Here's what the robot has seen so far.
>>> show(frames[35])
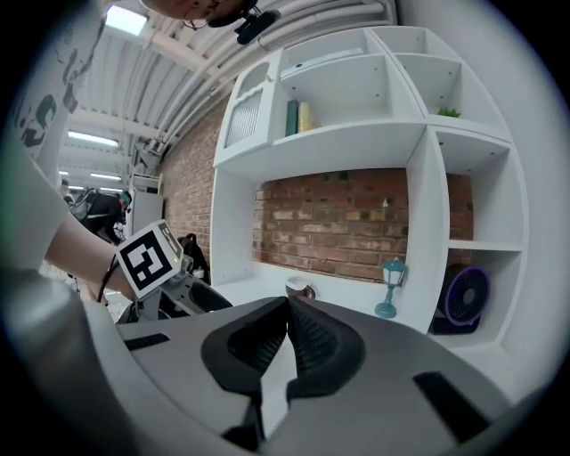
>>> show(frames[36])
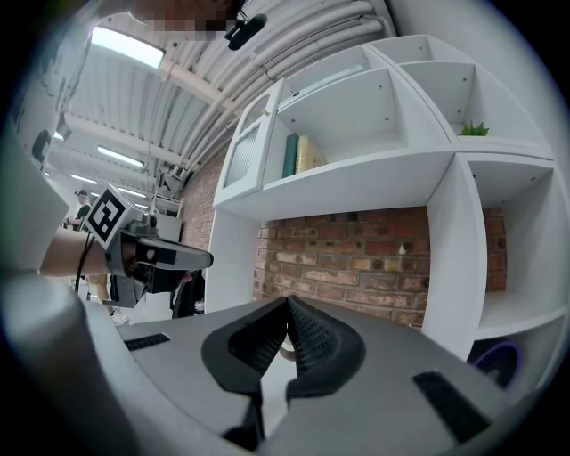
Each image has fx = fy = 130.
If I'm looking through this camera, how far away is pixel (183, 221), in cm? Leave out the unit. 239.7
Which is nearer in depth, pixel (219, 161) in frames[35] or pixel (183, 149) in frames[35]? pixel (219, 161) in frames[35]
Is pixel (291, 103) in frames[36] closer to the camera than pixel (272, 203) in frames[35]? yes
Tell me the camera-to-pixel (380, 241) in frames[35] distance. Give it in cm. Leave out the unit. 49.5
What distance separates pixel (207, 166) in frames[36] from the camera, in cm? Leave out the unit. 213.0
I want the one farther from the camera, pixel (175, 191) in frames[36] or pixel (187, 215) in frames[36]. pixel (175, 191) in frames[36]
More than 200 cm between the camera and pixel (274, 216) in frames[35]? no
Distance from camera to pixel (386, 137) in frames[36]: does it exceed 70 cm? no
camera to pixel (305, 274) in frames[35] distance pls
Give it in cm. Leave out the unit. 56.9
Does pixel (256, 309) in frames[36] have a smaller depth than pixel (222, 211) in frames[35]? yes
